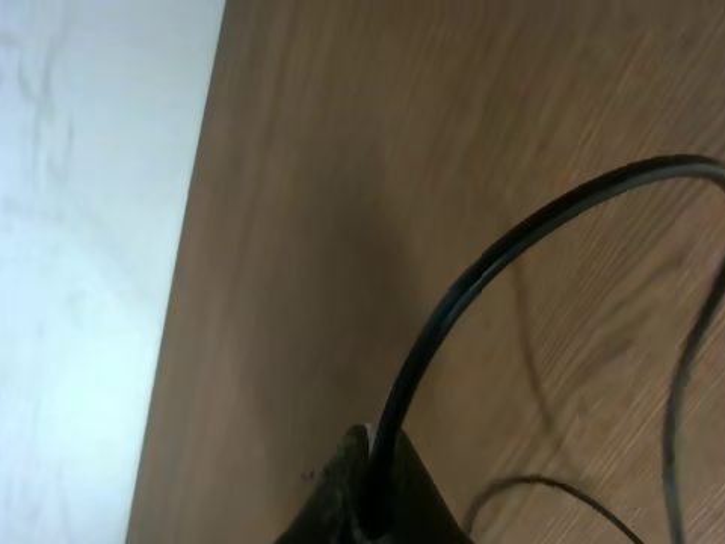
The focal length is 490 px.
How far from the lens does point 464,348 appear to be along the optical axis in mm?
311

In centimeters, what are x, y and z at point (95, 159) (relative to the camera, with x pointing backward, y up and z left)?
(-43.8, 9.9, 23.4)

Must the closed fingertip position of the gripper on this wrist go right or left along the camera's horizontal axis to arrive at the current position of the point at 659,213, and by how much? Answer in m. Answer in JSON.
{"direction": "right", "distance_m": 0.140}

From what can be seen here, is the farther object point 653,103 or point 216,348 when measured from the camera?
point 216,348

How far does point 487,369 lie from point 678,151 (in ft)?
0.518

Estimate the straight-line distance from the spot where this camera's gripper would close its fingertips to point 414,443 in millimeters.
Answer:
268

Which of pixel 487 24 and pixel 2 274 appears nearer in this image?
pixel 487 24

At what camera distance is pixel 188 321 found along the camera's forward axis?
0.551 m

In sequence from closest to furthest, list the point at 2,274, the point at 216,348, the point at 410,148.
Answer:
the point at 410,148 → the point at 2,274 → the point at 216,348

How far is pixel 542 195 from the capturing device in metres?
0.267

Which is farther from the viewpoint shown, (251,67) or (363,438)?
(251,67)

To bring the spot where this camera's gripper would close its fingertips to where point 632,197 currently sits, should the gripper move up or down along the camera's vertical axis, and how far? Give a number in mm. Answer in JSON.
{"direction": "up", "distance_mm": 72}

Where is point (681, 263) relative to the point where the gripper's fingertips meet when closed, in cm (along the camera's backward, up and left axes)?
(-13.1, 3.8, -14.9)

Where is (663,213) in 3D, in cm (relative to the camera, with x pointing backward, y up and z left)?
(-22.9, 2.8, -14.5)

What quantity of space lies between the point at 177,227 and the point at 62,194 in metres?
0.117

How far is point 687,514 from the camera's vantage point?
234 millimetres

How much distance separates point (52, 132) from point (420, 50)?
304 mm

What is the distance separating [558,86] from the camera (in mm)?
256

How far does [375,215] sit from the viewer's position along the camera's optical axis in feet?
1.152

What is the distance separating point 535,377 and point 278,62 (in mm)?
314

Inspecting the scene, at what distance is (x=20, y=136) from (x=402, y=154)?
11.90 inches

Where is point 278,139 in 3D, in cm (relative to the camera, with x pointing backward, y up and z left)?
(-41.5, 11.1, 7.0)

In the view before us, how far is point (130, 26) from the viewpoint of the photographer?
0.402 meters

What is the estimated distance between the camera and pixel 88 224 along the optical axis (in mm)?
463

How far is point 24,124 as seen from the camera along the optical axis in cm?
38.8

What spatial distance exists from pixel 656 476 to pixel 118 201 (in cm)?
47.6

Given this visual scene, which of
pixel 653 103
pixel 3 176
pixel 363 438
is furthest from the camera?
pixel 3 176
